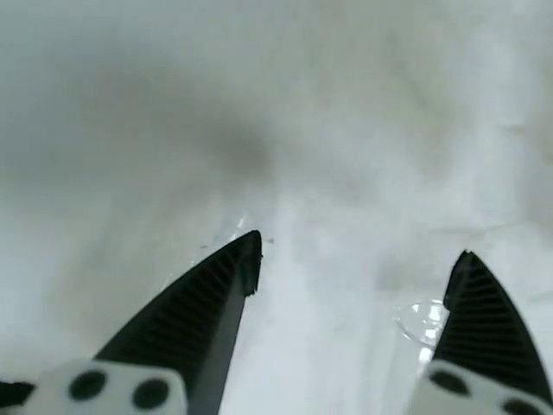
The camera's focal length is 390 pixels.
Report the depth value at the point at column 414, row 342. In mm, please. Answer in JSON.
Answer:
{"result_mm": 168}
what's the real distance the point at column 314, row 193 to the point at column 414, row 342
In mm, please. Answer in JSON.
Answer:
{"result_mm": 81}
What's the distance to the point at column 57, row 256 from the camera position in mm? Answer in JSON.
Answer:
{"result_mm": 154}
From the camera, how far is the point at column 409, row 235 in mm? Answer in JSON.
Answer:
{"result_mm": 152}
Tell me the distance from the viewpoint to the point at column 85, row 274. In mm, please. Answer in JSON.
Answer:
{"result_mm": 157}
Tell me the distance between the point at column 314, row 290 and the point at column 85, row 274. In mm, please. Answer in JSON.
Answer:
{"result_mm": 92}
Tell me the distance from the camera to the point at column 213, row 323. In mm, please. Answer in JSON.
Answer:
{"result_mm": 96}
